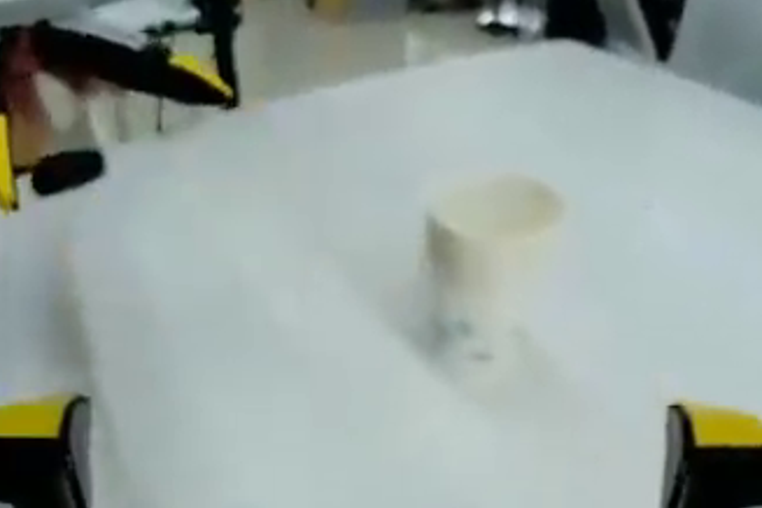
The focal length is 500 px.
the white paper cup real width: 59 mm.
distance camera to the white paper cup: 241 mm.
